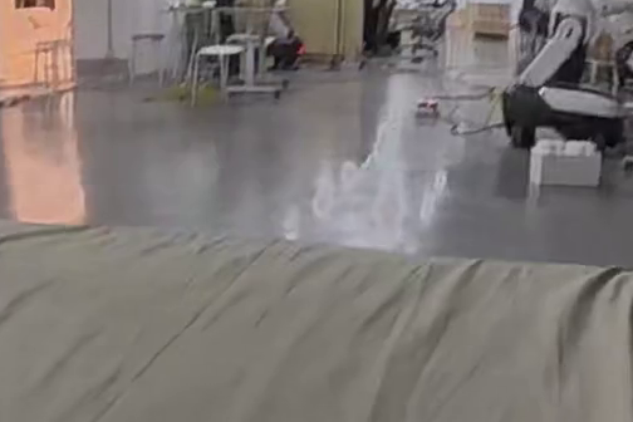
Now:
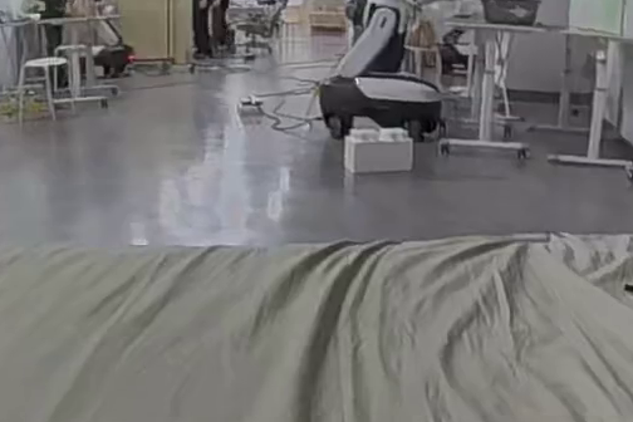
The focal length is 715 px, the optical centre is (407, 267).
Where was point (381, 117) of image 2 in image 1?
[565, 129]
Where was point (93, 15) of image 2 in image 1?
[266, 7]
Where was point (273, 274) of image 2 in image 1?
[556, 299]
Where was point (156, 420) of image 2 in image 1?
out of view
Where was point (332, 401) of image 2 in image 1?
out of view
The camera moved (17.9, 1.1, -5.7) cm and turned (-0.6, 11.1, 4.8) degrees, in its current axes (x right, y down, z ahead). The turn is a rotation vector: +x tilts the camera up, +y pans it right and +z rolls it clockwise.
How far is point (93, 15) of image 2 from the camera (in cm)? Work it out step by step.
Match in image 1: (266, 7)
Lens distortion: too large to triangulate
Estimated depth ~ 556.9 cm
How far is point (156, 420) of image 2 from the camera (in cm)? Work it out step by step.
Match in image 1: out of view, so can't triangulate
Estimated depth ~ 56.9 cm
